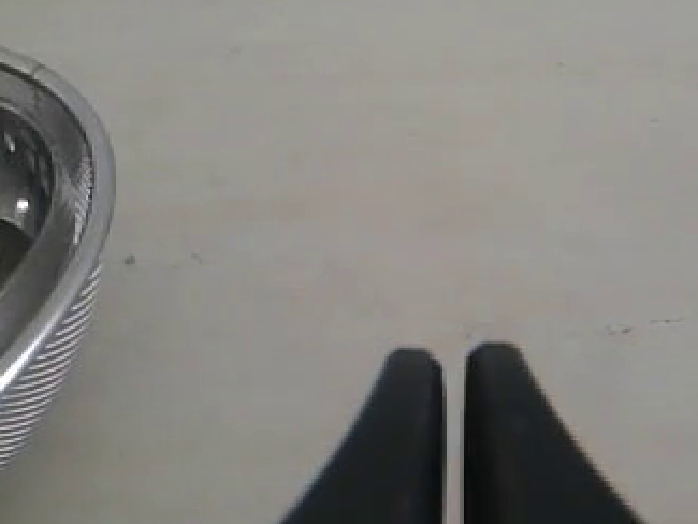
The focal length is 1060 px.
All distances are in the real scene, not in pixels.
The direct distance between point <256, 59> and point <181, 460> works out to 22 cm.
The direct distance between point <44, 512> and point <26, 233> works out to 9 cm.
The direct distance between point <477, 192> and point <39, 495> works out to 18 cm.
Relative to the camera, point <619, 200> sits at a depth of 39 cm.
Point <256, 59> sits 49 cm from the camera.
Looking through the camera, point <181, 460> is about 33 cm away.
